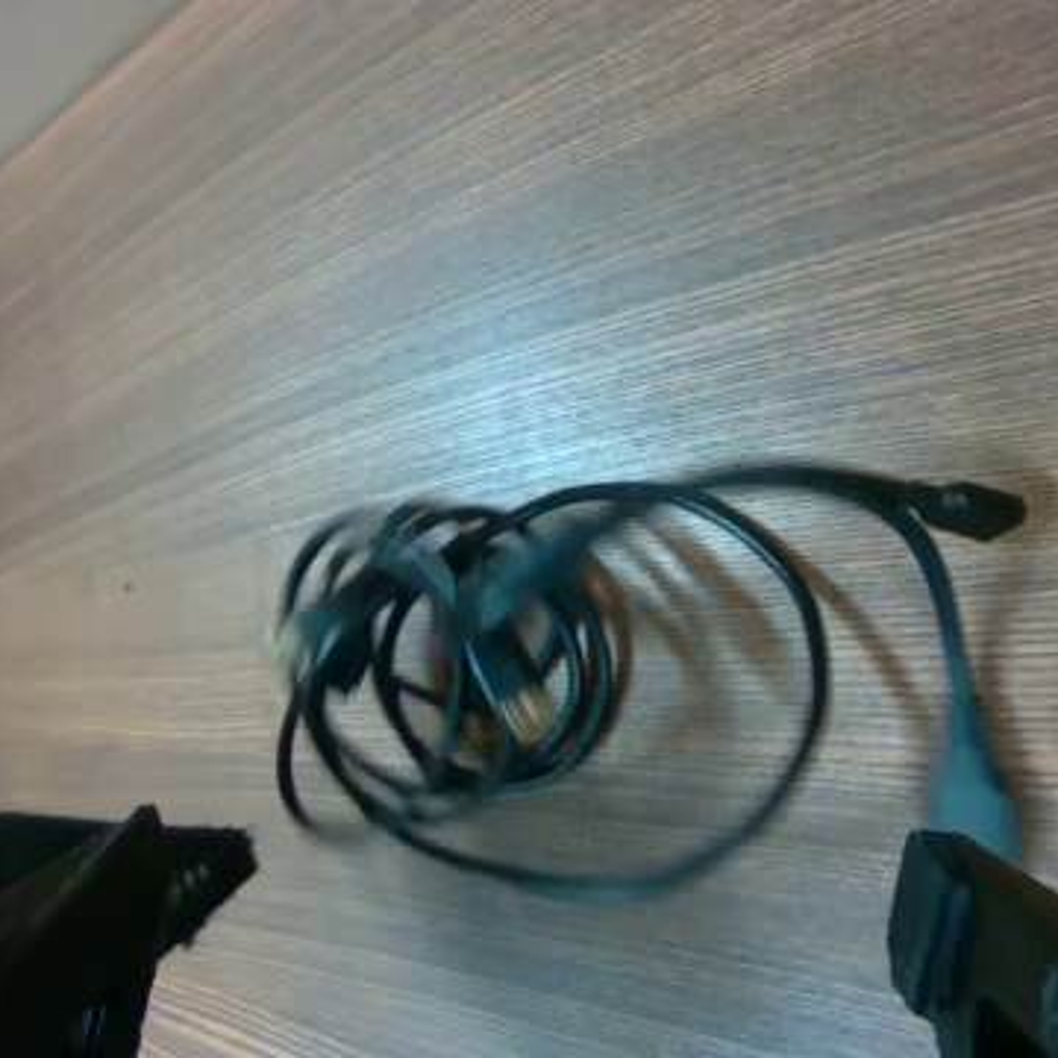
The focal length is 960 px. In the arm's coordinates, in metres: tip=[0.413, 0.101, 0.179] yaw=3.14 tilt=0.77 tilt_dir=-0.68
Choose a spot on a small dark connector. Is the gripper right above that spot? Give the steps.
Small dark connector: pixel (968, 509)
Where the gripper would land: (988, 680)
Offset right in the image: about -0.004 m
Offset up in the image: about 0.044 m
Image right, in the arm's axes = (cos(yaw), sin(yaw)) = (cos(3.14), sin(3.14)) = (-1.000, 0.002)
Image up, in the arm's axes = (-sin(yaw), cos(yaw)) = (-0.002, -1.000)
Move = offset right * image right + offset up * image up = -0.004 * (-1.000, 0.002) + 0.044 * (-0.002, -1.000) = (0.004, -0.044) m
New position = tip + move = (0.413, 0.101) + (0.004, -0.044) = (0.417, 0.057) m
Length of the move = sqrt(0.004^2 + (-0.044)^2) = 0.044 m
Lined up (within 0.02 m)? 0.044 >= 0.02, so no
